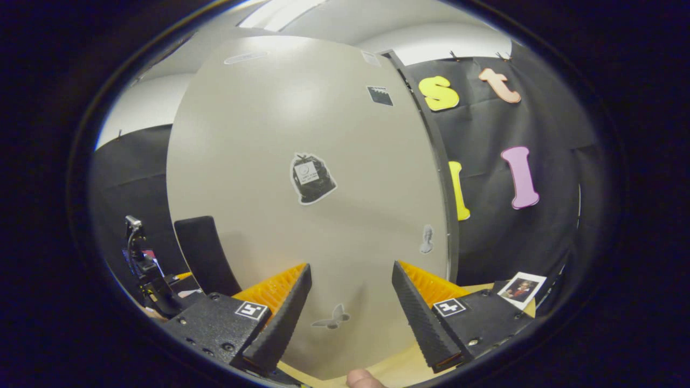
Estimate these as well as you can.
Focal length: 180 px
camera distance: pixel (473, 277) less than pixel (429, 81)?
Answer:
Yes
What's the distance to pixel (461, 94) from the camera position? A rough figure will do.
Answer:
581 millimetres
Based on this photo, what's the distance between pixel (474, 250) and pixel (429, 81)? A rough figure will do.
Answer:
982 millimetres
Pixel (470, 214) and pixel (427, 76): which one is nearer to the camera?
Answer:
Pixel (470, 214)
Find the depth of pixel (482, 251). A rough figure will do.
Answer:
509 millimetres
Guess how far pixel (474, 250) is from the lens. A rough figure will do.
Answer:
528 millimetres
